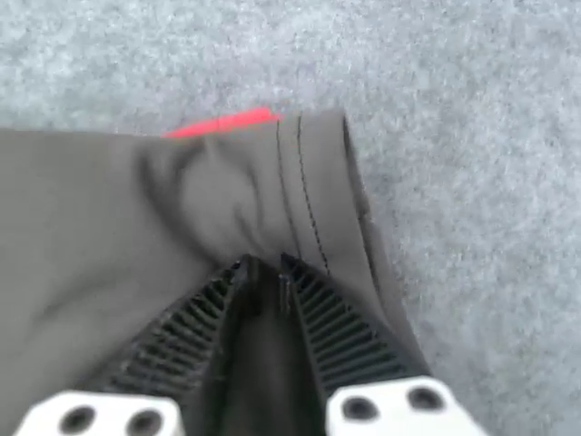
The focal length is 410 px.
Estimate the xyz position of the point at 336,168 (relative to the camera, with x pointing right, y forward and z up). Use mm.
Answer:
(16, 129, 14)

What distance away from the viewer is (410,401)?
7.8 cm

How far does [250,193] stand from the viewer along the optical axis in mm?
131

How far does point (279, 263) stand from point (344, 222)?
2.5cm

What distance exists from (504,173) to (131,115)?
0.140 metres

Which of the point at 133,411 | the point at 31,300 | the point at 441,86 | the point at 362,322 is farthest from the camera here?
the point at 441,86

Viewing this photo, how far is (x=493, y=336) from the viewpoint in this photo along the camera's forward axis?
6.08 inches

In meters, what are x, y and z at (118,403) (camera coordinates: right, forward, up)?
(-0.030, 0.075, -0.034)

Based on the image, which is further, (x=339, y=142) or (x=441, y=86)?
(x=441, y=86)

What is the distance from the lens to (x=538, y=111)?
163 millimetres

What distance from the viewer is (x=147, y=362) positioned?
0.290 feet

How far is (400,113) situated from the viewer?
157mm

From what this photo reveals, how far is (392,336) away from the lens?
95 millimetres

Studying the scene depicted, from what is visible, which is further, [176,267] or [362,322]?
[176,267]

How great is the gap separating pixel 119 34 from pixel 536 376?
7.80 inches

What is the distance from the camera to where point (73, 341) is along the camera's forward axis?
127mm

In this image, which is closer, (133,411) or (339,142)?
(133,411)

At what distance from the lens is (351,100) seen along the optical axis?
0.155m

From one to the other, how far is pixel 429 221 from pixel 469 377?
59 millimetres

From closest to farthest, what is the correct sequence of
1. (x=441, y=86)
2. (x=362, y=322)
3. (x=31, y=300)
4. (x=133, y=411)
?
(x=133, y=411) → (x=362, y=322) → (x=31, y=300) → (x=441, y=86)

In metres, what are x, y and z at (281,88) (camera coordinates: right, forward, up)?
(-0.001, 0.152, 0.046)

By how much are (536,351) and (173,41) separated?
177mm

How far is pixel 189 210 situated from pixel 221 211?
0.42 inches
